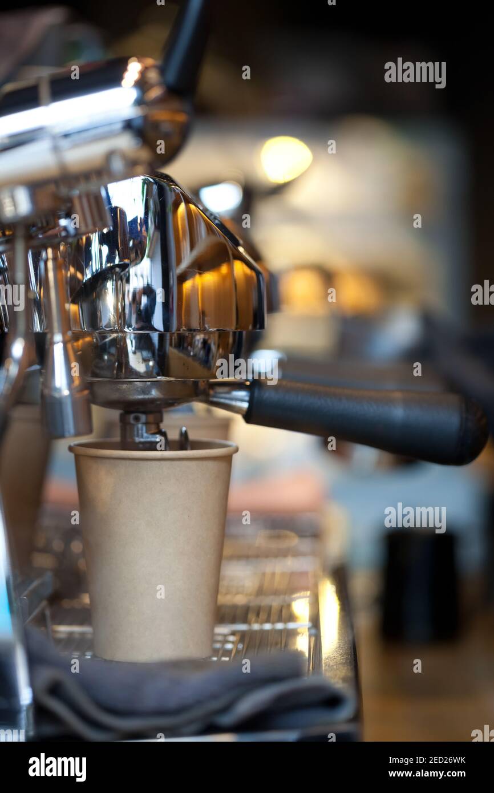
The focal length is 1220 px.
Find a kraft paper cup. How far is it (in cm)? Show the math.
Location: (153, 545)
Edges: (152, 660), (153, 451)
Size in pixels = sqrt((153 - 152)^2 + (660 - 451)^2) = 209 px
Physical size: about 10.9 cm
Distance from the camera = focal length * physical size / size in pixels = 1220 * 10.9 / 209 = 63.6 cm
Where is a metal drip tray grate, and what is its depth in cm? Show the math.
Location: (241, 611)
Edges: (51, 628), (315, 602)
Size in pixels = sqrt((315 - 51)^2 + (628 - 602)^2) = 265 px
Physical size: about 16.3 cm
Distance from the camera = focal length * physical size / size in pixels = 1220 * 16.3 / 265 = 75.0 cm
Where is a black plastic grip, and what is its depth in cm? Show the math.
Location: (375, 418)
Edges: (249, 401), (487, 435)
Size in pixels = sqrt((487 - 249)^2 + (435 - 401)^2) = 240 px
Physical size: about 12.9 cm
Distance from the camera = focal length * physical size / size in pixels = 1220 * 12.9 / 240 = 65.6 cm
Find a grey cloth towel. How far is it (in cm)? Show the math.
Location: (176, 695)
Edges: (33, 692), (352, 699)
Size in pixels = sqrt((352 - 33)^2 + (699 - 692)^2) = 319 px
Physical size: about 15.4 cm
Distance from the camera = focal length * physical size / size in pixels = 1220 * 15.4 / 319 = 58.9 cm
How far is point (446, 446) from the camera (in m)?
0.66
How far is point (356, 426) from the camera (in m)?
0.66
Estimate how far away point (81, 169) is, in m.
0.59
